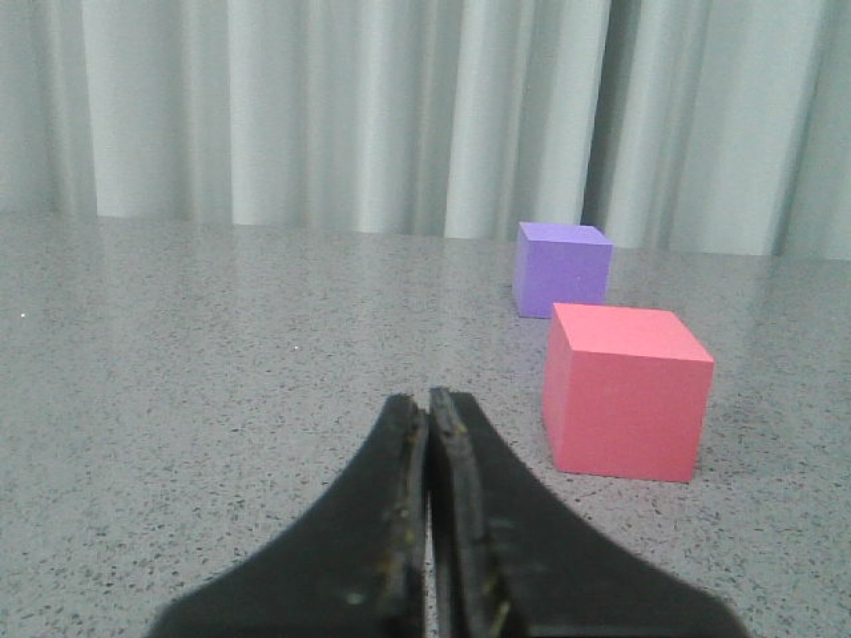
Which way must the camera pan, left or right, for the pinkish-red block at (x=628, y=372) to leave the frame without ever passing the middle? left
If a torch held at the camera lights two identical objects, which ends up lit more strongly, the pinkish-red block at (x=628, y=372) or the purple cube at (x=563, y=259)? the pinkish-red block
